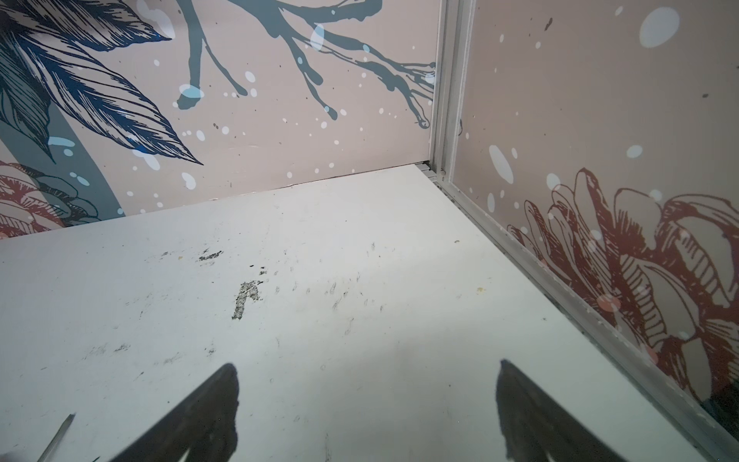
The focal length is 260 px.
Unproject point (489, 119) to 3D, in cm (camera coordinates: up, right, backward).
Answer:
(15.0, 18.0, -38.6)

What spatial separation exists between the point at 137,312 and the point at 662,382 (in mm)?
494

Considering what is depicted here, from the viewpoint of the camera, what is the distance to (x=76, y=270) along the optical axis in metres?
0.313

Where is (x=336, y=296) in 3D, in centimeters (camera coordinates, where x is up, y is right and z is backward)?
(-6.6, -3.2, -26.3)

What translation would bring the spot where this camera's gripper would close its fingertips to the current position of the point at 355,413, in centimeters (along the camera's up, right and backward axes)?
(-7.3, -0.8, -8.8)

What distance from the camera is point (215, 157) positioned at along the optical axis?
0.435 metres

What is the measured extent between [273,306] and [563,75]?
367mm

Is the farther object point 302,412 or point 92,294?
point 92,294

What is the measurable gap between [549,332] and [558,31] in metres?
0.274

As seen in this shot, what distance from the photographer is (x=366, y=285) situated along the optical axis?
271 millimetres

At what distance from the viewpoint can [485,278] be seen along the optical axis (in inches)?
10.61

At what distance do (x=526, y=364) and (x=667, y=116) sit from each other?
0.206 meters

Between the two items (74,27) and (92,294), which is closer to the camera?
(92,294)

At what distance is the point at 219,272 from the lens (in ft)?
0.978

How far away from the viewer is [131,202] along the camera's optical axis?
1.414ft

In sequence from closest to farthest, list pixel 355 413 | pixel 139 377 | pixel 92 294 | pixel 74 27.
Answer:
pixel 355 413 → pixel 139 377 → pixel 92 294 → pixel 74 27

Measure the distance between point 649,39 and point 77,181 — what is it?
0.697 meters

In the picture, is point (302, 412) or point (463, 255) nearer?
point (302, 412)

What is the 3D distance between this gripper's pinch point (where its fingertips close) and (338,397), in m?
0.120

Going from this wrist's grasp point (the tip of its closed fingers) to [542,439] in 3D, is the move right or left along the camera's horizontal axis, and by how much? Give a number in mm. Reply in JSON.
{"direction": "right", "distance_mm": 48}

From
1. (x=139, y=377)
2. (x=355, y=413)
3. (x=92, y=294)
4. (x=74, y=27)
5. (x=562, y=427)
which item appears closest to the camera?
(x=562, y=427)

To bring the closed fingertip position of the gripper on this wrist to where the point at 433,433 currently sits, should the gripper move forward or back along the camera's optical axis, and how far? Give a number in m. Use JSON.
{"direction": "forward", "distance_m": 0.077}

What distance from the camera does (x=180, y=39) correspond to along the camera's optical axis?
352 millimetres

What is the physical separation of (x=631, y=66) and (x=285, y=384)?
365mm

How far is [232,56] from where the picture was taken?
0.374 metres

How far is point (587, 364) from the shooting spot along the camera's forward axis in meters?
0.199

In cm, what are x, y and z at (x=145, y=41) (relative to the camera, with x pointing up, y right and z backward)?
(23.1, -29.6, -34.4)
